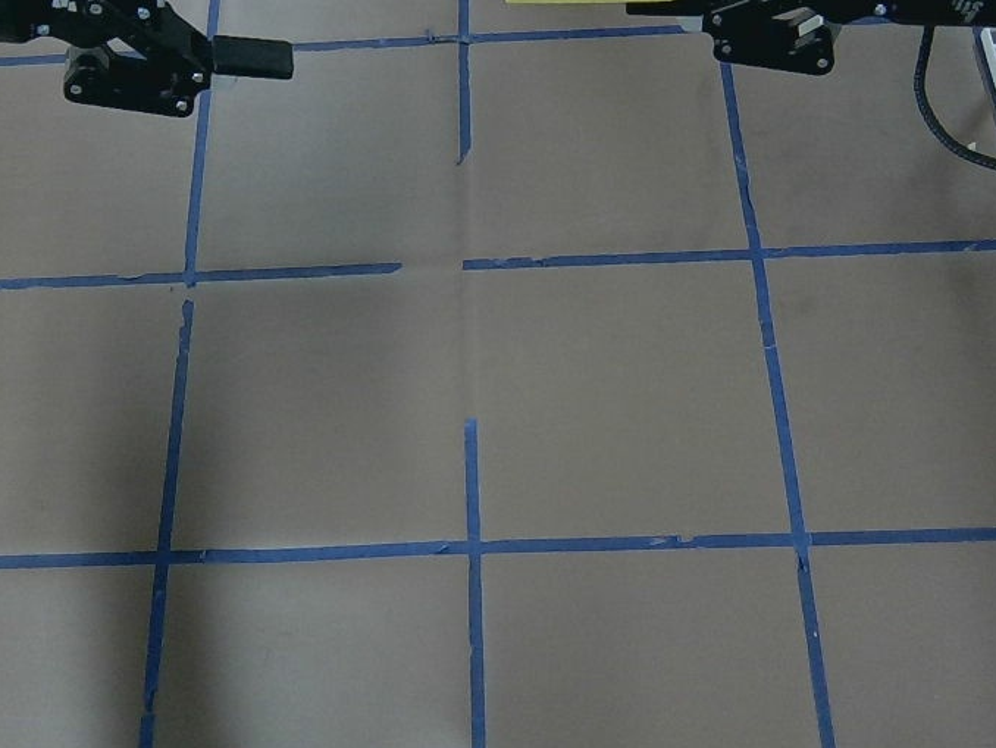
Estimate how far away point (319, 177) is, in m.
0.931
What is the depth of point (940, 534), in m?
0.772
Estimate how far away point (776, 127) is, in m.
0.921
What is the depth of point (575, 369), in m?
0.838
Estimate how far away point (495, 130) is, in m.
0.941
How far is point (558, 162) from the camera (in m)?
0.918
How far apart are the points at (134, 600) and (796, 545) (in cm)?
50.4
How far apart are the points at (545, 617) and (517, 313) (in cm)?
24.5
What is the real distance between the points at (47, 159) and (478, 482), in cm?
50.0
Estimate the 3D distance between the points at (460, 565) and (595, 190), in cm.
34.5
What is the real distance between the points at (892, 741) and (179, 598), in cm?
52.4
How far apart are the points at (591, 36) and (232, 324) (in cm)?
43.3
